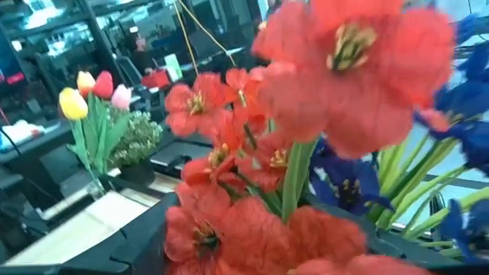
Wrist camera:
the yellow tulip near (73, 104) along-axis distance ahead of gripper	30 cm.
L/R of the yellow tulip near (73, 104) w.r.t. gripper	Left.
